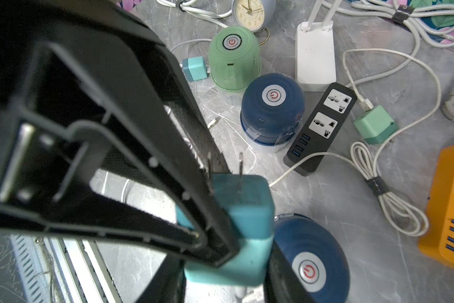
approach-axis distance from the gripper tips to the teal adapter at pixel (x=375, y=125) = 19.2 cm.
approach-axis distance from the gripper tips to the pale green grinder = 22.2 cm.
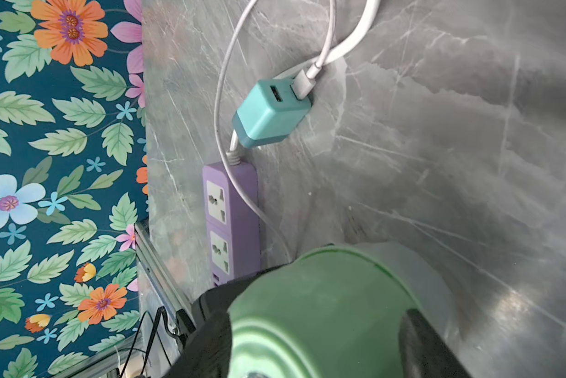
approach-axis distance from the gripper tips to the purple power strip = 16.0 cm.
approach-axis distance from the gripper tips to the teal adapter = 12.8 cm.
